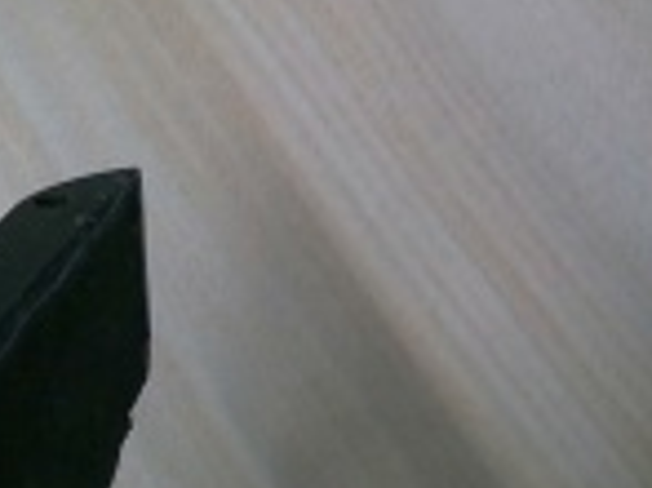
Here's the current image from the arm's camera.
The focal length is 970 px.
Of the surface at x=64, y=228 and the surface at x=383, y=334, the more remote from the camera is the surface at x=383, y=334.
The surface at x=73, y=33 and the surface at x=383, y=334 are 0.06 m apart.
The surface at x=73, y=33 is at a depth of 0.14 m.
